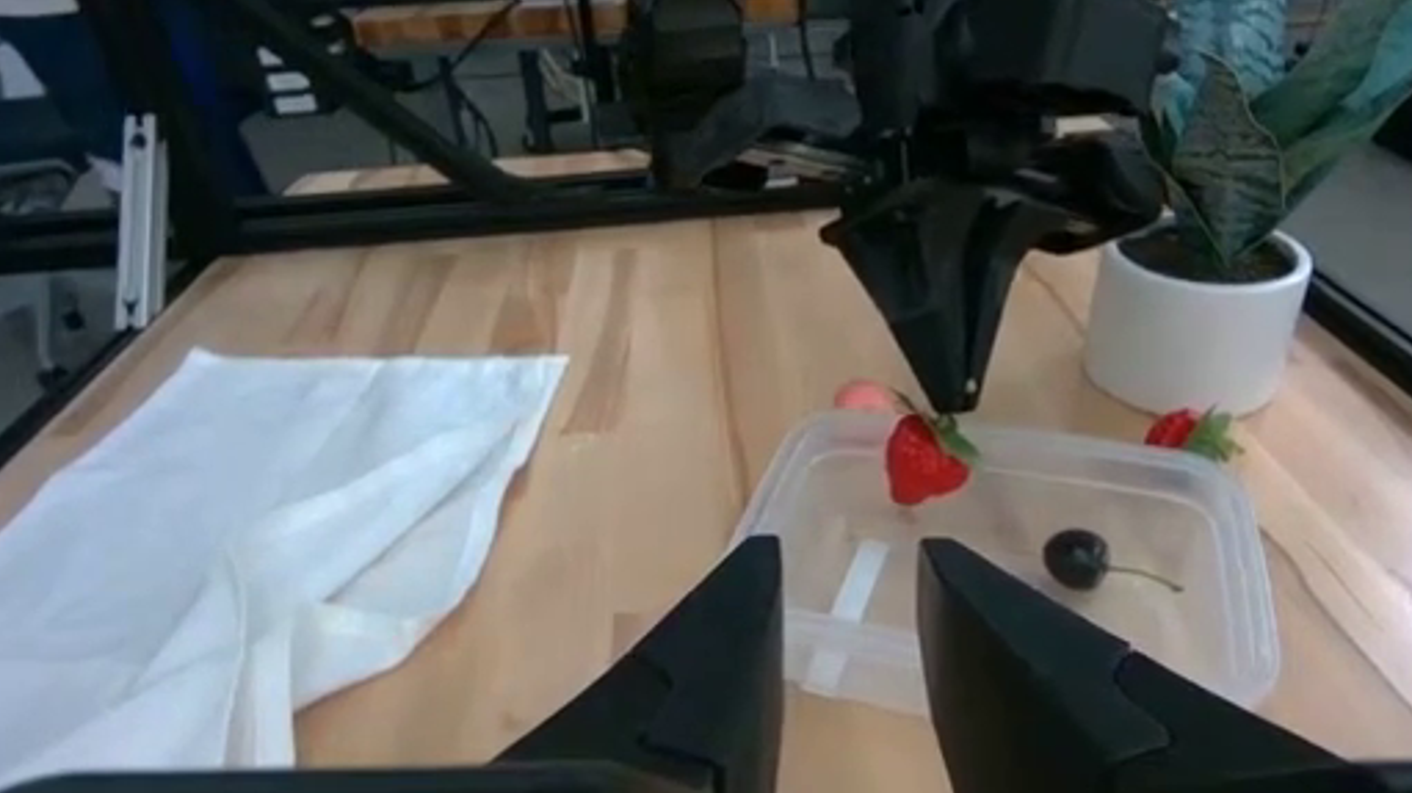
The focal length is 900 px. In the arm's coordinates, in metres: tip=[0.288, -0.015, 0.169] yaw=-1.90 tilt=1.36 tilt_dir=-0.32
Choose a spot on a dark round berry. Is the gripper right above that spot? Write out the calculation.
Dark round berry: pixel (1076, 551)
Going straight down, the gripper lands: below the image
Error right in the image ≈ 0.094 m
Error up in the image ≈ 0.184 m
Image right, in the arm's axes = (cos(yaw), sin(yaw)) = (cos(-1.90), sin(-1.90)) = (-0.323, -0.946)
Image up, in the arm's axes = (-sin(yaw), cos(yaw)) = (0.946, -0.323)
Move = error right × image right + error up × image up = 0.094 × (-0.323, -0.946) + 0.184 × (0.946, -0.323) = (0.144, -0.148) m
Goal = tip + move = (0.288, -0.015) + (0.144, -0.148) = (0.432, -0.163) m
Length of the move = √(0.144² + (-0.148)²) = 0.206 m
Lined up (within 0.02 m)? 0.206 ≥ 0.02, so no
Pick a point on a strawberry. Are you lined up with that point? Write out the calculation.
Strawberry: pixel (1186, 429)
Going straight down, the gripper lands: below the image
Error right in the image ≈ 0.162 m
Error up in the image ≈ 0.257 m
Image right, in the arm's axes = (cos(yaw), sin(yaw)) = (cos(-1.90), sin(-1.90)) = (-0.323, -0.946)
Image up, in the arm's axes = (-sin(yaw), cos(yaw)) = (0.946, -0.323)
Move = error right × image right + error up × image up = 0.162 × (-0.323, -0.946) + 0.257 × (0.946, -0.323) = (0.191, -0.236) m
Goal = tip + move = (0.288, -0.015) + (0.191, -0.236) = (0.479, -0.251) m
Length of the move = √(0.191² + (-0.236)²) = 0.304 m
Lined up (within 0.02 m)? 0.304 ≥ 0.02, so no
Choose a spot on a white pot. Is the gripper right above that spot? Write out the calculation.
White pot: pixel (1186, 341)
Going straight down, the gripper lands: below the image
Error right in the image ≈ 0.176 m
Error up in the image ≈ 0.306 m
Image right, in the arm's axes = (cos(yaw), sin(yaw)) = (cos(-1.90), sin(-1.90)) = (-0.323, -0.946)
Image up, in the arm's axes = (-sin(yaw), cos(yaw)) = (0.946, -0.323)
Move = error right × image right + error up × image up = 0.176 × (-0.323, -0.946) + 0.306 × (0.946, -0.323) = (0.233, -0.265) m
Goal = tip + move = (0.288, -0.015) + (0.233, -0.265) = (0.521, -0.280) m
Length of the move = √(0.233² + (-0.265)²) = 0.353 m
Lined up (within 0.02 m)? 0.353 ≥ 0.02, so no
